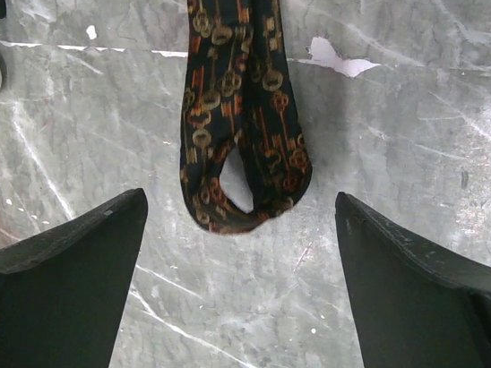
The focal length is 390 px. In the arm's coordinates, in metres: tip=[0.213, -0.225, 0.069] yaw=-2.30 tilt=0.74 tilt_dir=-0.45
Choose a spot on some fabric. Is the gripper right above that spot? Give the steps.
Fabric: pixel (238, 104)
Where the gripper would land: (264, 175)
Error right in the picture: about -0.009 m
Error up in the picture: about 0.035 m
Picture right, in the arm's axes = (cos(yaw), sin(yaw)) = (cos(-2.30), sin(-2.30)) = (-0.666, -0.746)
Picture up, in the arm's axes = (-sin(yaw), cos(yaw)) = (0.746, -0.666)
Move = error right * picture right + error up * picture up = -0.009 * (-0.666, -0.746) + 0.035 * (0.746, -0.666) = (0.032, -0.017) m
New position = tip + move = (0.213, -0.225) + (0.032, -0.017) = (0.245, -0.242) m
Distance to move = sqrt(0.032^2 + (-0.017)^2) = 0.036 m
Lined up (within 0.02 m)? 0.036 >= 0.02, so no
